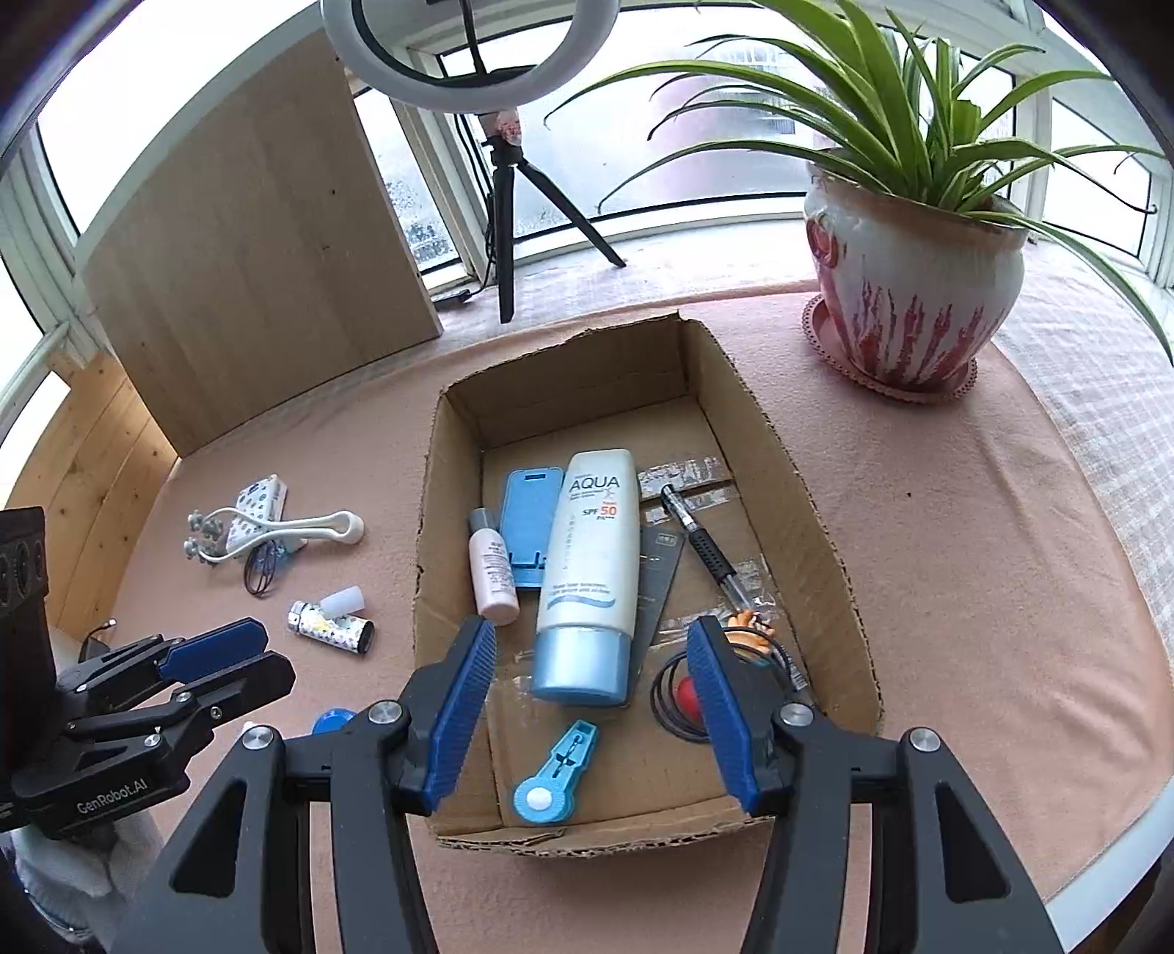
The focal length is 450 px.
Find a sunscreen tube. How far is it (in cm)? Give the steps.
Pixel: (593, 555)
Opposite edges: (546, 571), (637, 581)
Apparent span = √((637 − 546)² + (581 − 571)²) = 92 px
Physical span ≈ 4.3 cm
Distance = focal length × physical span ÷ apparent span = 450 × 4.3 ÷ 92 = 21.0 cm
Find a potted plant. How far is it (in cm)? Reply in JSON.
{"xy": [915, 240], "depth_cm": 15.9}
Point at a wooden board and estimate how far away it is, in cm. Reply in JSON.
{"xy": [254, 269], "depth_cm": 36.4}
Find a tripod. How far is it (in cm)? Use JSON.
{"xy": [507, 157], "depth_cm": 33.5}
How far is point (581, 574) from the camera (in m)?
0.207
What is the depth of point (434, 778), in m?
0.065
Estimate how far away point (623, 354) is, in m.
0.276
